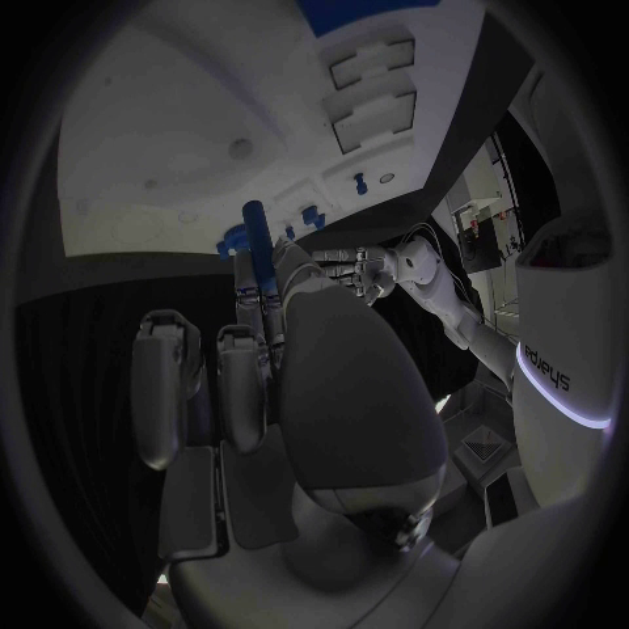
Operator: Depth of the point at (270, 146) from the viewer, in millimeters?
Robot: 110
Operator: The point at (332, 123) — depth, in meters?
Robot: 0.096
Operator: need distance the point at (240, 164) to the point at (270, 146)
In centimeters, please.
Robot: 2.7
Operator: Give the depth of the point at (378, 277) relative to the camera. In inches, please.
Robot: 14.6
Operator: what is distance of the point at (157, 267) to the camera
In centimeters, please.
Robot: 23.5
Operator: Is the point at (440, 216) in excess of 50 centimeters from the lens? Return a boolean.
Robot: true
